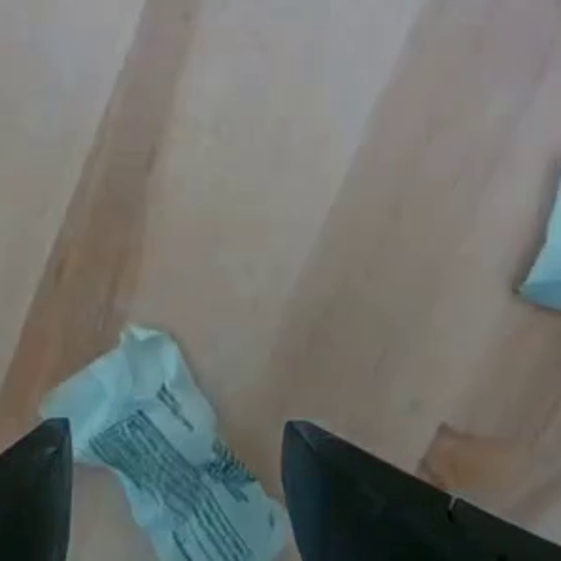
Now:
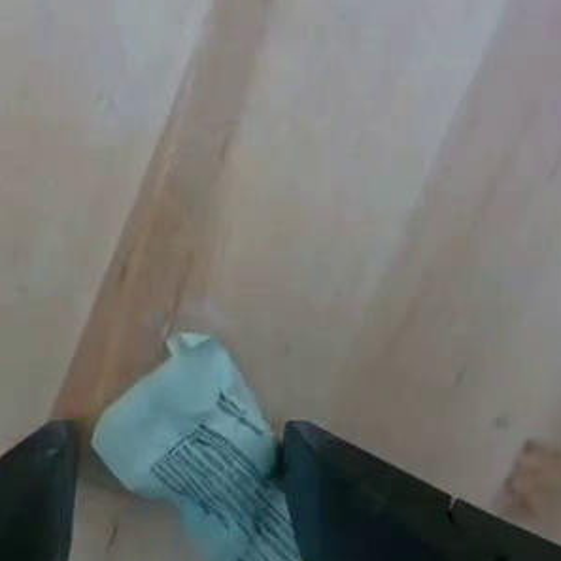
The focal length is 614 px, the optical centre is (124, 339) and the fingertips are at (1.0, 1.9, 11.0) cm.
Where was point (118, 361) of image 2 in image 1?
[58, 350]
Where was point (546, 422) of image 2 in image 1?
[458, 407]
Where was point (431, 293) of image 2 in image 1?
[347, 289]
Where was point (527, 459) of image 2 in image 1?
[441, 441]
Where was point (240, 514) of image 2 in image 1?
[169, 492]
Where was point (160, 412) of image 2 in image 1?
[102, 397]
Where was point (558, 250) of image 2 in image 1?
[464, 249]
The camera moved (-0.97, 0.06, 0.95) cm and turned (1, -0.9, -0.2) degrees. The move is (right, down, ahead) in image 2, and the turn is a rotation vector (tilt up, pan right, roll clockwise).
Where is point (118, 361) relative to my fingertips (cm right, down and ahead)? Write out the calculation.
Match in image 1: (58, 350)
Lens distortion: small
Without the rotation = (58, 350) rotated by (-1, 0.9, 0.2) degrees = (68, 360)
Disparity in x = 68 - 118 = -50 px
Pixels from centre = 68 - 124 = -56 px
Depth = (focal length * move right - pixels from centre * move ahead) / disparity = (614 * (-0.97) - (-56) * 0.95) / (-50) = (-595.58 - (-53.2)) / (-50) = -542.38 / (-50) = 10.8 cm
Right of the camera = (x - centre x) * depth / focal length = (118 - 124) * 10.8 / 614 = -0.1 cm
Down from the camera = (y - centre y) * depth / focal length = (361 - 339) * 10.8 / 614 = 0.4 cm
Offset = (right, down, depth) - fingertips = (-0.1, 0.4, 10.8) - (1.0, 1.9, 11.0) = (-1.1, -1.5, -0.2) cm
Is that point where the fingertips would close? maybe
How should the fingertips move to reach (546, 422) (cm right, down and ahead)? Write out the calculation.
Match in image 1: (458, 407)
Lens distortion: small
Without the rotation = (458, 407) rotated by (-1, 0.9, 0.2) degrees = (471, 420)
Disparity in x = 471 - 546 = -75 px
Pixels from centre = 471 - 124 = 347 px
Depth = (focal length * move right - pixels from centre * move ahead) / disparity = (614 * (-0.97) - 347 * 0.95) / (-75) = (-595.58 - 329.65) / (-75) = -925.23 / (-75) = 12.3 cm
Right of the camera ~ 8.6 cm
Down from the camera ~ 1.7 cm
Offset = (right, down, depth) - fingertips = (8.6, 1.7, 12.3) - (1.0, 1.9, 11.0) = (7.6, -0.2, 1.3) cm
Is that point where the fingertips would close? no
